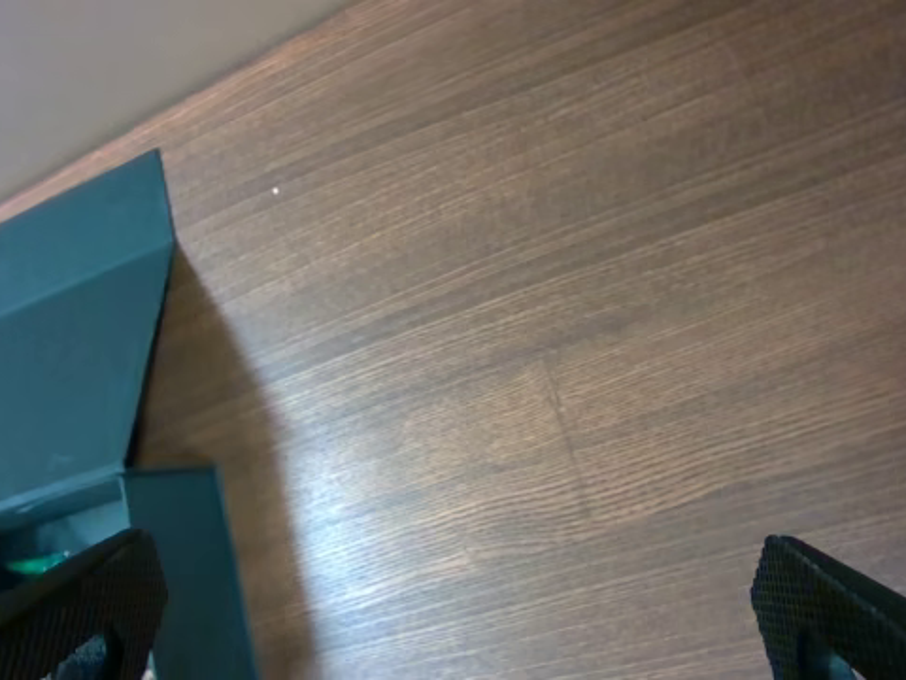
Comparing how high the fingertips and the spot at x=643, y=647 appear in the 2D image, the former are higher.
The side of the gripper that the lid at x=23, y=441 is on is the left.
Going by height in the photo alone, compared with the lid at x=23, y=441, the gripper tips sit lower.
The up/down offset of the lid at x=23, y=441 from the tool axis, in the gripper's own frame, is 0.143m down.
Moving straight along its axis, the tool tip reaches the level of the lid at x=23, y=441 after 0.242m.
